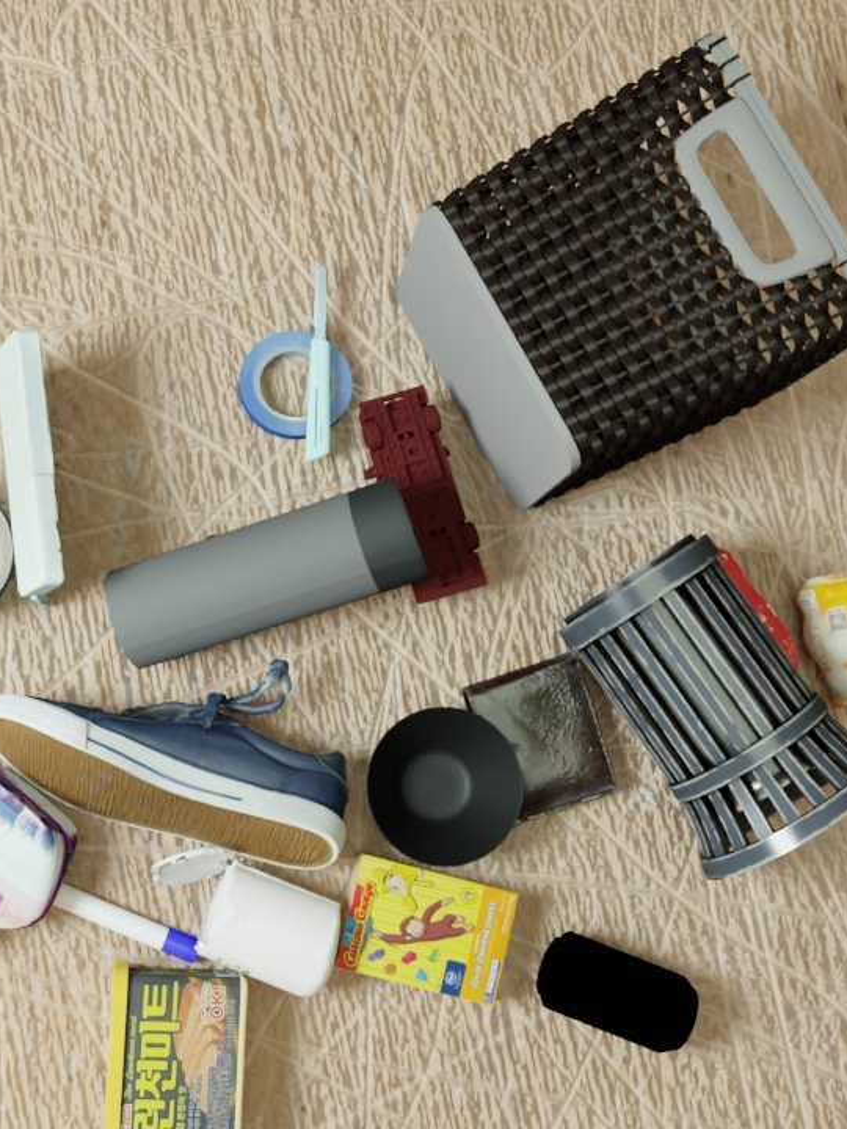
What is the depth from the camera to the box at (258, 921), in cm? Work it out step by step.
Edges: (152, 872), (335, 959)
Physical span across the view ≈ 15.6 cm
Span in pixels = √((335 - 152)² + (959 - 872)²) = 203 px
Focal length ≈ 1440 px
Depth = focal length × physical span / span in pixels = 1440 × 15.6 / 203 = 110.7 cm
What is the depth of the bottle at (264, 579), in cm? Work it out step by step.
Edges: (215, 580), (307, 580)
Physical span across the view ≈ 7.6 cm
Span in pixels = 307 - 215 = 92 px
Depth = focal length × physical span / span in pixels = 1440 × 7.6 / 92 = 119.0 cm
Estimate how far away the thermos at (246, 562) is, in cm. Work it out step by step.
Edges: (111, 626), (412, 527)
Physical span across the view ≈ 24.6 cm
Span in pixels = √((412 - 111)² + (626 - 527)²) = 317 px
Depth = focal length × physical span / span in pixels = 1440 × 24.6 / 317 = 111.7 cm
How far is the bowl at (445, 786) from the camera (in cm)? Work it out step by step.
Edges: (445, 707), (445, 866)
Physical span across the view ≈ 12.7 cm
Span in pixels = 866 - 707 = 159 px
Depth = focal length × physical span / span in pixels = 1440 × 12.7 / 159 = 115.0 cm
